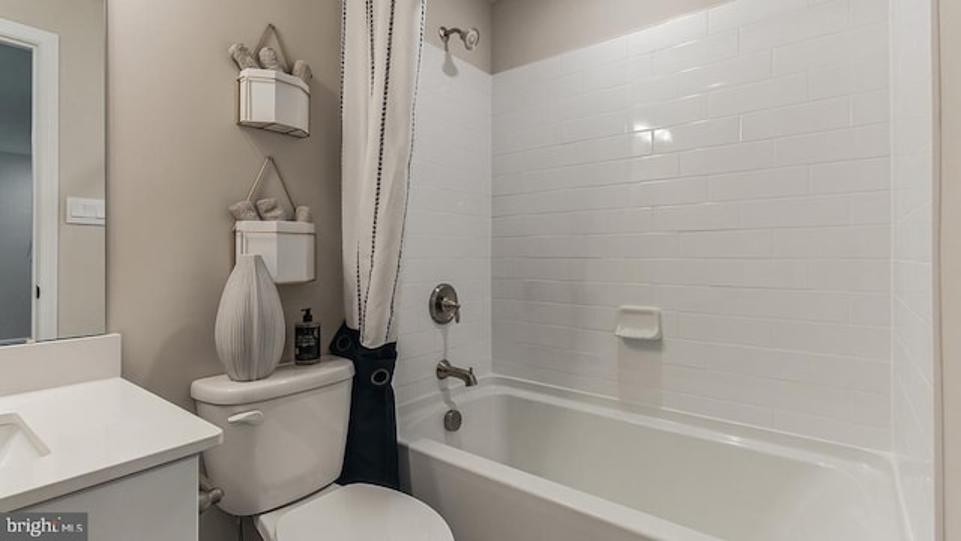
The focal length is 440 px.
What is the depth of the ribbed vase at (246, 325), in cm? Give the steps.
Edges: (250, 254), (250, 381)
True size: about 33.6 cm
Apparent size = 381 - 254 = 127 px
Distance from the camera = focal length * true size / apparent size = 440 * 33.6 / 127 = 116.4 cm
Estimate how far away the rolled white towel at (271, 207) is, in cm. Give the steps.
Edges: (257, 210), (285, 210)
True size: about 8.7 cm
Apparent size = 285 - 257 = 28 px
Distance from the camera = focal length * true size / apparent size = 440 * 8.7 / 28 = 136.7 cm
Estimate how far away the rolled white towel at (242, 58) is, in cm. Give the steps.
Edges: (237, 43), (248, 68)
True size: about 8.1 cm
Apparent size = sqrt((248 - 237)^2 + (68 - 43)^2) = 27 px
Distance from the camera = focal length * true size / apparent size = 440 * 8.1 / 27 = 132.0 cm
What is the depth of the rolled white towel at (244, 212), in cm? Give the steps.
Edges: (228, 210), (256, 210)
True size: about 8.1 cm
Apparent size = 256 - 228 = 28 px
Distance from the camera = focal length * true size / apparent size = 440 * 8.1 / 28 = 127.3 cm
